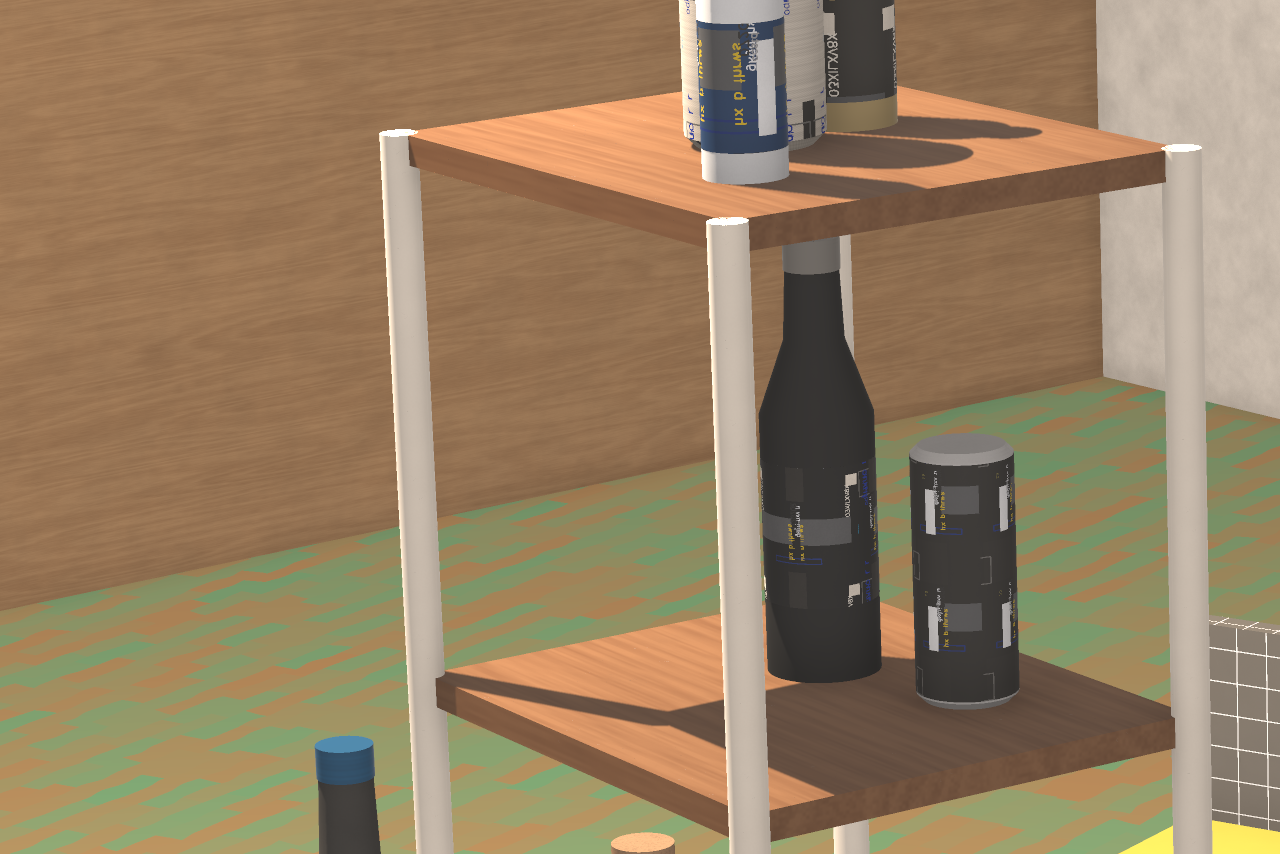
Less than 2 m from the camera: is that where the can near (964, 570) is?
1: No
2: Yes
1: No
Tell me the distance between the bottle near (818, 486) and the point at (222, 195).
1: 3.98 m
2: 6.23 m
1: 3.98 m
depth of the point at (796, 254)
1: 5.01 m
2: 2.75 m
2: 2.75 m
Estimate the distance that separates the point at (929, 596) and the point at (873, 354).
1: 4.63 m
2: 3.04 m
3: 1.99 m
1: 4.63 m
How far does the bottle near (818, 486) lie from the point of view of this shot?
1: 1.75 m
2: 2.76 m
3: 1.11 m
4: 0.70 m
2: 2.76 m
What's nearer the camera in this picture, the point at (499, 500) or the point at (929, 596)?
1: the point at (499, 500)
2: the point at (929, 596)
2: the point at (929, 596)
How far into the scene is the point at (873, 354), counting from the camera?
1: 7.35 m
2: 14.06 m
1: 7.35 m
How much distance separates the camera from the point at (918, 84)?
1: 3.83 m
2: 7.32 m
2: 7.32 m
